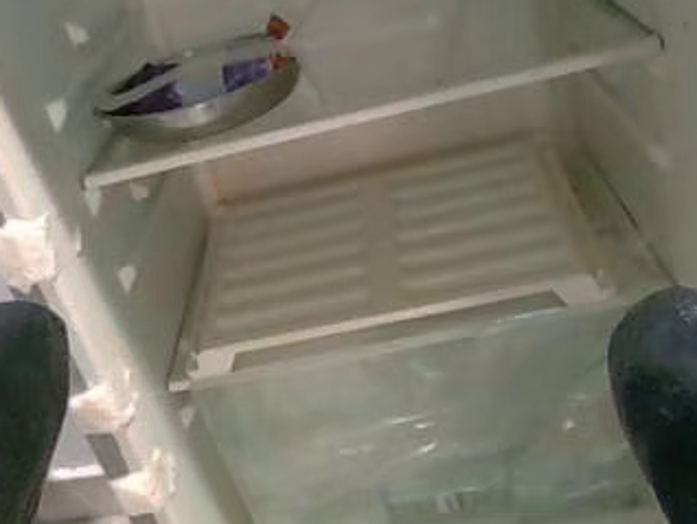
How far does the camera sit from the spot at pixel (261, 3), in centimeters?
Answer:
82.2 cm
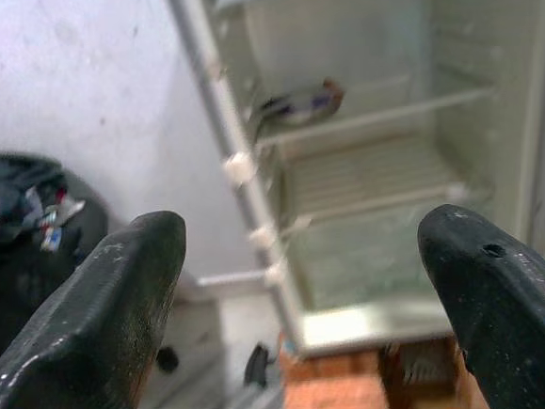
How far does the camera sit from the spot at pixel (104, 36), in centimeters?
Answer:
91.2 cm
